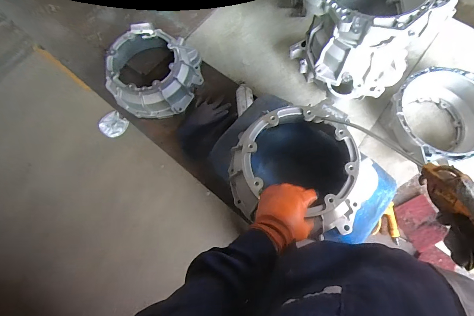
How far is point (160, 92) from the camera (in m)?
0.890
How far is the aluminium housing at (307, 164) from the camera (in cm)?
60.8
